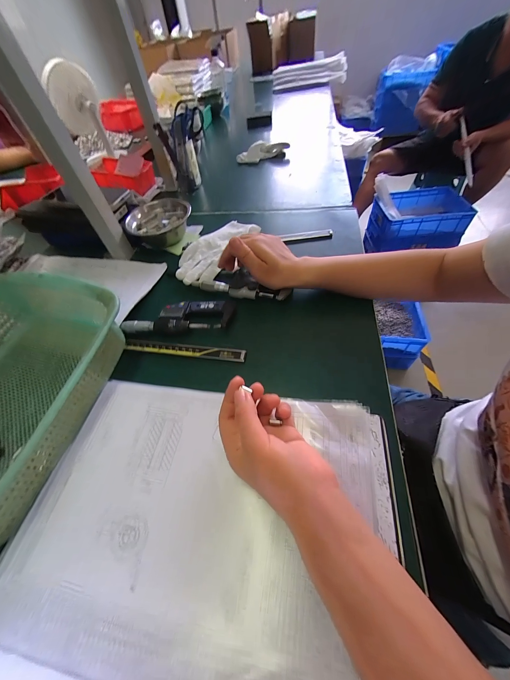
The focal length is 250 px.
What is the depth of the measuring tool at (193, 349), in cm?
34.2
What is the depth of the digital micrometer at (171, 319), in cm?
37.4
